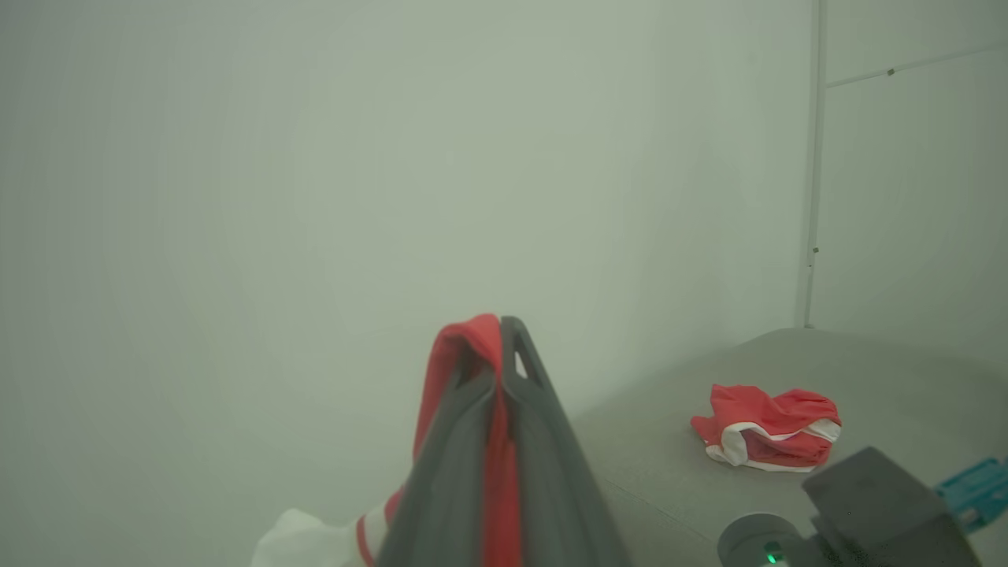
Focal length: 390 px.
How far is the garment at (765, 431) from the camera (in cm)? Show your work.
Physical size ≈ 10.2 cm
Opposite edges: (763, 469), (768, 394)
Apparent size = √((768 − 763)² + (469 − 394)²) = 75 px
Distance from the camera = focal length × physical size / apparent size = 390 × 10.2 / 75 = 53.0 cm
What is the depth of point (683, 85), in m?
0.94
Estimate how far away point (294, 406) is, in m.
0.57
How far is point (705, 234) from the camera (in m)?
1.12
